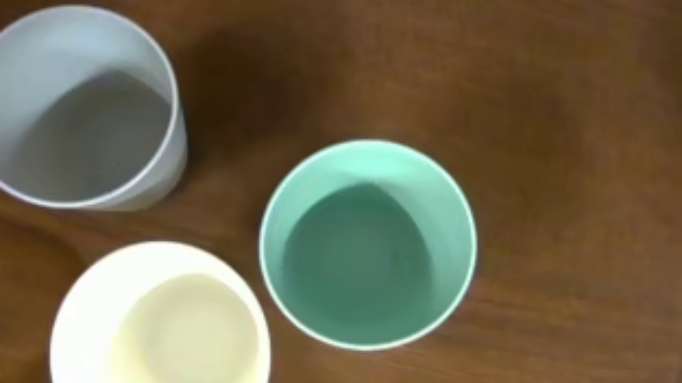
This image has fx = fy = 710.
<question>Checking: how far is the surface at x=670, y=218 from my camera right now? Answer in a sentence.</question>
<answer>By my estimate, the surface at x=670, y=218 is 345 millimetres from the camera.</answer>
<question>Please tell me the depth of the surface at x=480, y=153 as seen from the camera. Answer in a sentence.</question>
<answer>From the viewpoint of this photo, the surface at x=480, y=153 is 349 millimetres away.</answer>
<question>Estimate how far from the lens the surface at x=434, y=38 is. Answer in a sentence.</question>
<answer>Seen from the camera, the surface at x=434, y=38 lies at a depth of 359 millimetres.</answer>
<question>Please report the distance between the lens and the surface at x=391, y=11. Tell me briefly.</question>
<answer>The depth of the surface at x=391, y=11 is 361 millimetres.</answer>
